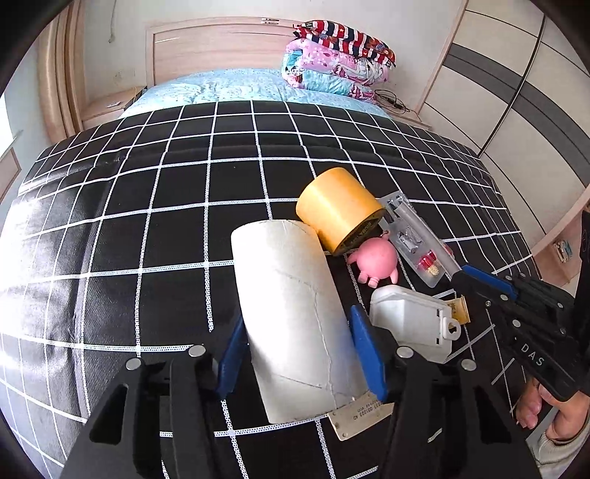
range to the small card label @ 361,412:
10.4 cm
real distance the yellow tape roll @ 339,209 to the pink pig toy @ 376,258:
4.1 cm
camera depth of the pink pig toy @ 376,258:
14.2 cm
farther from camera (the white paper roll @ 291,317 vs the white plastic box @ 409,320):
the white plastic box
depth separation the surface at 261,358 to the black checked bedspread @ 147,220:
5.1 cm
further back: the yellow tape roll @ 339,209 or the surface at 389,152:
the surface at 389,152
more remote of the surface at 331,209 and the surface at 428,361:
the surface at 331,209
